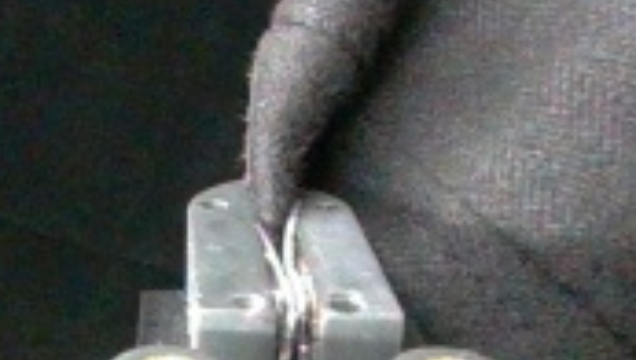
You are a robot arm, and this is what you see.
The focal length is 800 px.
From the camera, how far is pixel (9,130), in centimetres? roughly 119.9 cm
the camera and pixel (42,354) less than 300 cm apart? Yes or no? yes
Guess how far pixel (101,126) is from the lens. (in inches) roughly 50.4 in
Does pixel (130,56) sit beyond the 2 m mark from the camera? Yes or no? no
